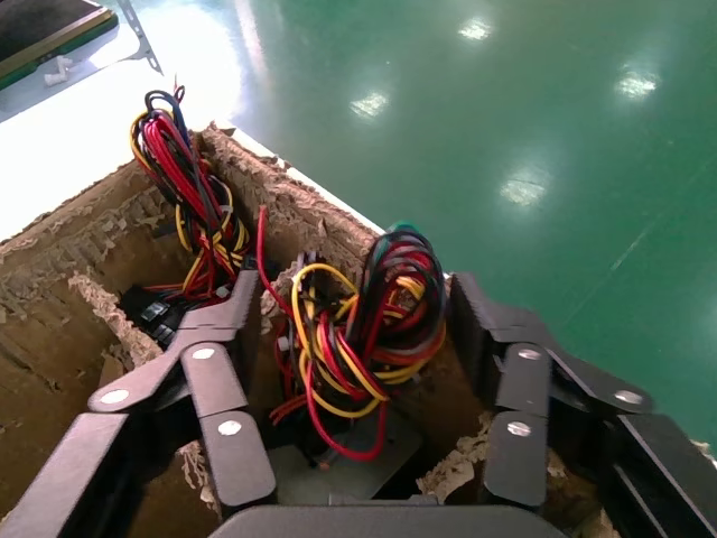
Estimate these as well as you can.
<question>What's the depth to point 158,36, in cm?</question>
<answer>Around 241.1 cm.</answer>
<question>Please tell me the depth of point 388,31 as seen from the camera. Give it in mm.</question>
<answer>Around 2105 mm.</answer>
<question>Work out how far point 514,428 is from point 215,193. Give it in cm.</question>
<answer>Around 19.0 cm.</answer>
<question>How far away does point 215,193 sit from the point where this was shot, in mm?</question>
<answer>Around 238 mm.</answer>
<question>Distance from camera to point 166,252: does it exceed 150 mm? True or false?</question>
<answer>True.</answer>
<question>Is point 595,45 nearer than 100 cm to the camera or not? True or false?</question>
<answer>False.</answer>
